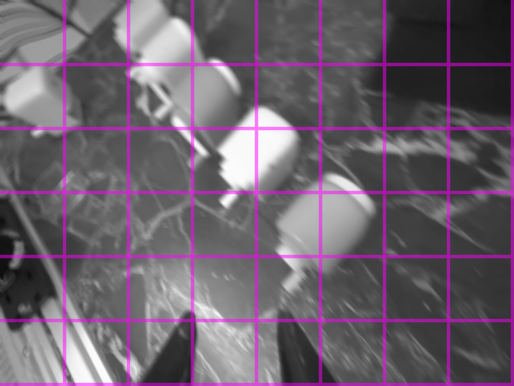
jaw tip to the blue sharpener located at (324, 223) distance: 10.8 centimeters
